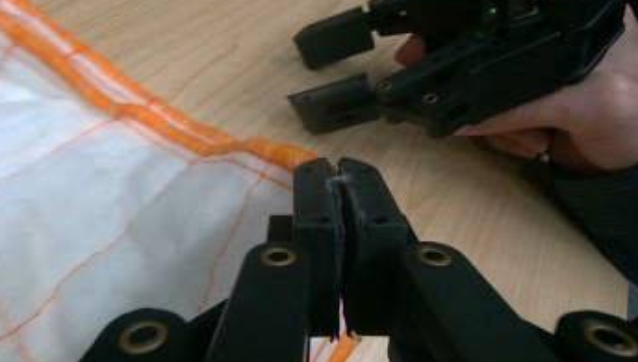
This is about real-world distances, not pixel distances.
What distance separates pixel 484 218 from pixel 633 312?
9.8 cm

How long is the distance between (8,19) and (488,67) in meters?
0.213

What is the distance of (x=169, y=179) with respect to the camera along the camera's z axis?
0.163 metres

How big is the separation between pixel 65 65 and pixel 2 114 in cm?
4.1

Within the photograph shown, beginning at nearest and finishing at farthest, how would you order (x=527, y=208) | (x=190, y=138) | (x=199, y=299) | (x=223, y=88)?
(x=199, y=299)
(x=190, y=138)
(x=223, y=88)
(x=527, y=208)

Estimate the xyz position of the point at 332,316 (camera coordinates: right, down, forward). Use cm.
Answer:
(0.3, 2.7, 8.1)

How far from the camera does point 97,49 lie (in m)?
0.189

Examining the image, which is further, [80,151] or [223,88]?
[223,88]

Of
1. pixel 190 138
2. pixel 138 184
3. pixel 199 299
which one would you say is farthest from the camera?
pixel 190 138

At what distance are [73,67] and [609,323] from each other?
0.675 ft

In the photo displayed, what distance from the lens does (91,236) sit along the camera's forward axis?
0.138m

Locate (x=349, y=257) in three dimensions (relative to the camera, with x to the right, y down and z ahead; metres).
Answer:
(0.006, 0.016, 0.084)

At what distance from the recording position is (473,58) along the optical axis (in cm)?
16.1

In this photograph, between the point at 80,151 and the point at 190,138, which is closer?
the point at 80,151

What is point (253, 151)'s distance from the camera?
17.5 centimetres

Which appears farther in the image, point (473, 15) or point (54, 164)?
point (473, 15)

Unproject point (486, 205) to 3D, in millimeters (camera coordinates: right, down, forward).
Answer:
(93, 13, 230)

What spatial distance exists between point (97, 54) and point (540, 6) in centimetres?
19.4

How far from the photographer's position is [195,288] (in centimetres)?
13.5

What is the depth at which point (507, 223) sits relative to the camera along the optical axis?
22.8cm

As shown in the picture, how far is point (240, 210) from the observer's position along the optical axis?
161mm

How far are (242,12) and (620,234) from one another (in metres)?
0.246

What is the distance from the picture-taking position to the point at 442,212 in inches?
8.46
